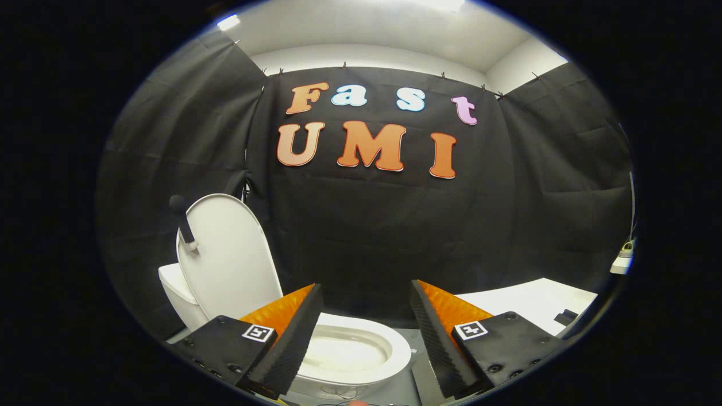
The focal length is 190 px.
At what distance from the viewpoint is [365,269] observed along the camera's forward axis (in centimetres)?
114.9

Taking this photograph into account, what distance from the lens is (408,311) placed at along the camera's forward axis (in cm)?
115.5

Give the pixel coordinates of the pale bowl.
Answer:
[345,352]

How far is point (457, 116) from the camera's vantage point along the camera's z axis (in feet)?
3.35

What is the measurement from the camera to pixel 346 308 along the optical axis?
122.7 centimetres

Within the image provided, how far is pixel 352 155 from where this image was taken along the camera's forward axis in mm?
1064

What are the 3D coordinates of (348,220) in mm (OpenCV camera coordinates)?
(-77, 119, 1115)

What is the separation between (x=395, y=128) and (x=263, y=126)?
0.93 meters

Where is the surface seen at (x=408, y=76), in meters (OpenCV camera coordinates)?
(0.341, -1.097, 1.035)

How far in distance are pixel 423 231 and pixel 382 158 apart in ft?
1.84

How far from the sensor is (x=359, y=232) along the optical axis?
3.670 ft

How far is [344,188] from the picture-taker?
109.1cm

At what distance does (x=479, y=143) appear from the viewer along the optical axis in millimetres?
1015

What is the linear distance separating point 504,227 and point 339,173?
1215 millimetres

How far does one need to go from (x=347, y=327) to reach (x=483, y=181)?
1215 millimetres
